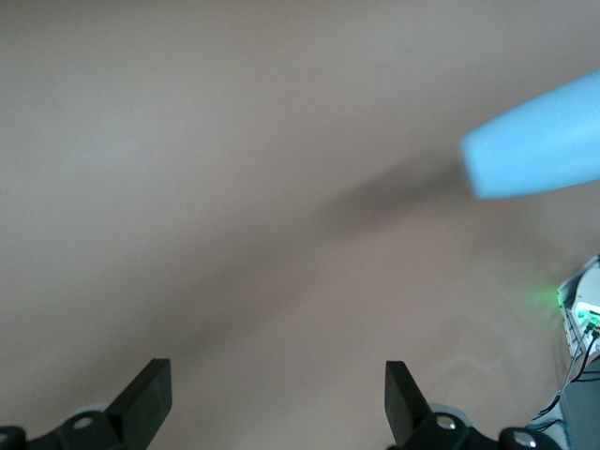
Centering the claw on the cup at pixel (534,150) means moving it 194 millimeters right and 113 millimeters up.
